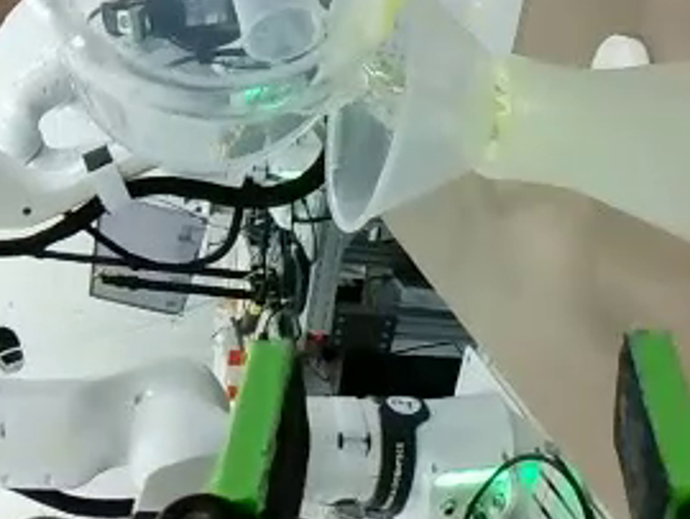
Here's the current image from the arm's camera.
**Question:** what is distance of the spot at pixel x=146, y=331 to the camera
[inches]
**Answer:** Maybe 133.6 in.

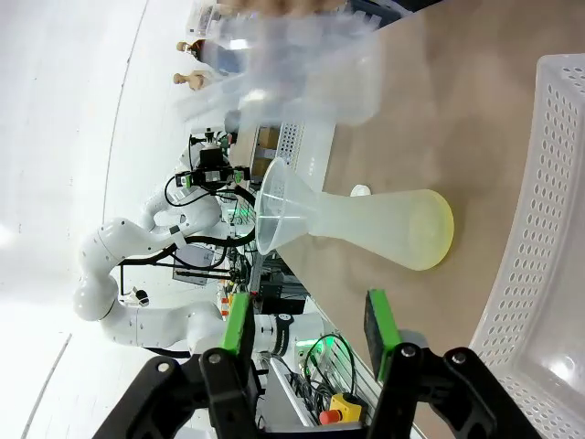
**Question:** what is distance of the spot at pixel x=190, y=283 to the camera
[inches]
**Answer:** Maybe 126.8 in.

